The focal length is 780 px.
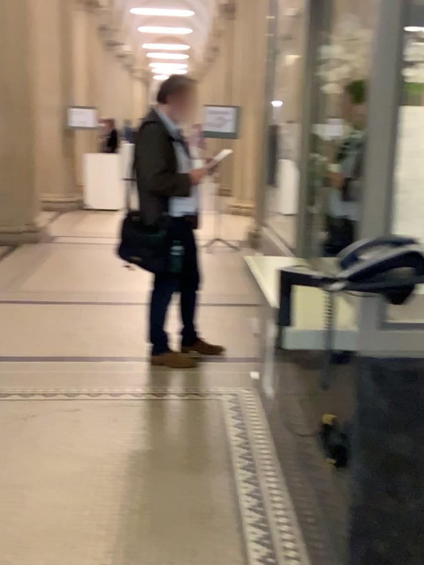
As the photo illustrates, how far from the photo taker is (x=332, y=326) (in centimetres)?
206

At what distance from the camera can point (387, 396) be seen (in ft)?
7.02

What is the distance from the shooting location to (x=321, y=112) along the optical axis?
12.0 feet

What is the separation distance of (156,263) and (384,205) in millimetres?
2913

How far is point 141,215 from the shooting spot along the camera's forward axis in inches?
190

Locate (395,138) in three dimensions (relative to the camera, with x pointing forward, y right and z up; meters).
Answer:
(2.03, 0.48, 0.38)

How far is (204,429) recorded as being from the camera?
402 cm

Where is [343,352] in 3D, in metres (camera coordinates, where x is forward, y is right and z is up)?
(2.12, 0.36, -0.19)

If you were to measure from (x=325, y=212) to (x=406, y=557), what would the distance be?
183 centimetres

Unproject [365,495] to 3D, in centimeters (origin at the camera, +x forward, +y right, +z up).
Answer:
(219, 44, -61)

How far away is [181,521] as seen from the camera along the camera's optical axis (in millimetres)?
3040

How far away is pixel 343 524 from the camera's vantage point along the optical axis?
91.0 inches

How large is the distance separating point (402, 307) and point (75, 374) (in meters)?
3.05

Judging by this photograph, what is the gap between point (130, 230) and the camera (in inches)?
192

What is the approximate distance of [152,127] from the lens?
4.73 m
